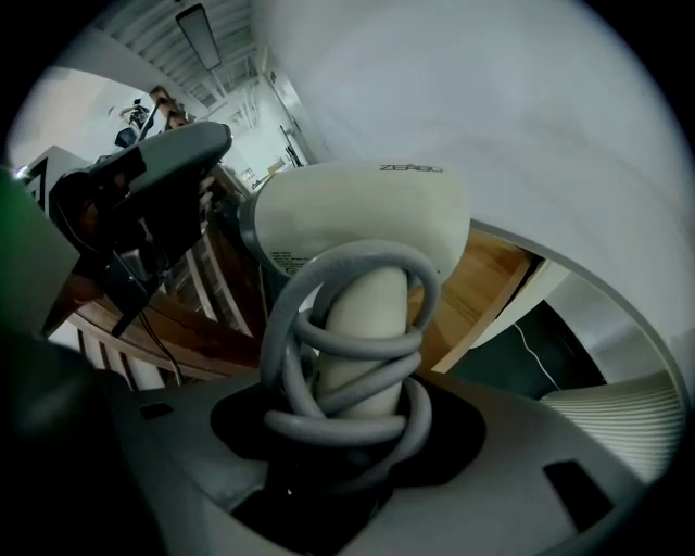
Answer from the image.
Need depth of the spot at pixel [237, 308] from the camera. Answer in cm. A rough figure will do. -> 81 cm
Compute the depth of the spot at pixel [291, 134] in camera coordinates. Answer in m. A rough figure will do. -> 2.39 m
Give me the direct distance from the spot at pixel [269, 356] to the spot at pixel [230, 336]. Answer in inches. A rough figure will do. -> 24 in
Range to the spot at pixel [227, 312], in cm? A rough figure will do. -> 82 cm
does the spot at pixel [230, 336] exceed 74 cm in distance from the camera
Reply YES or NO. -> NO
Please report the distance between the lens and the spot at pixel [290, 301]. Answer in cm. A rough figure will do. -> 6 cm
